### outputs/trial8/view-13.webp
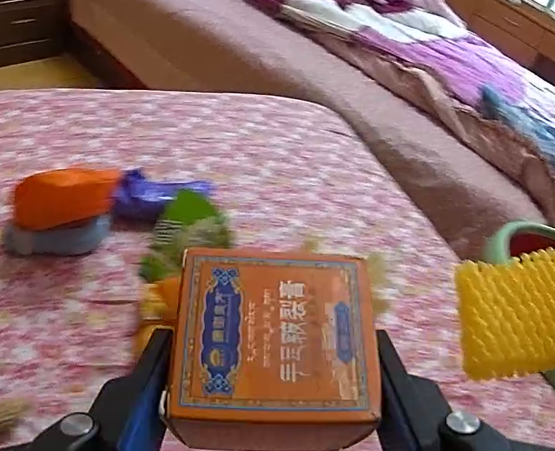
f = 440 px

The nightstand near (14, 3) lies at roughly one hundred thirty-five centimetres from the camera.
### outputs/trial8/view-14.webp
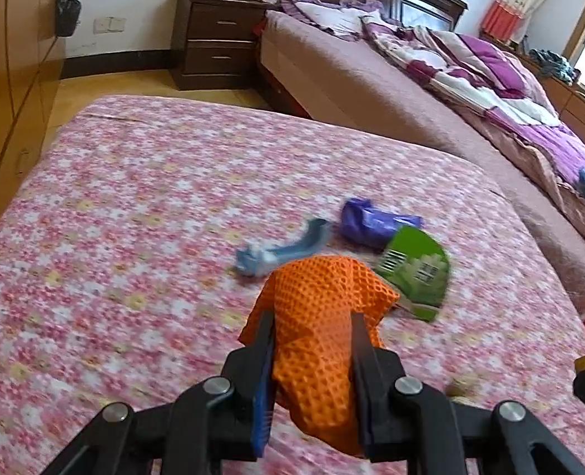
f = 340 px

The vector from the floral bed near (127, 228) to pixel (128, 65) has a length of one hundred ninety centimetres.
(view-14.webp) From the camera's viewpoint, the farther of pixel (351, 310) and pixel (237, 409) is pixel (351, 310).
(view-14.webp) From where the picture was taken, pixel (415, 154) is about forty-three centimetres away.
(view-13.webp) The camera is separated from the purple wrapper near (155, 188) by thirty-one centimetres.
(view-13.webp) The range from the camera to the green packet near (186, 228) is twenty-eight centimetres.
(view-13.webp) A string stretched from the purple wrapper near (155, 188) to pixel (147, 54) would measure one hundred thirteen centimetres.
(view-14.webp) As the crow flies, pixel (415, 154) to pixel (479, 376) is thirty-one centimetres.
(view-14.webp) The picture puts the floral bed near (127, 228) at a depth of twenty-three centimetres.
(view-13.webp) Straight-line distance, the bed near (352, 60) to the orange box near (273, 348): one hundred twelve centimetres.
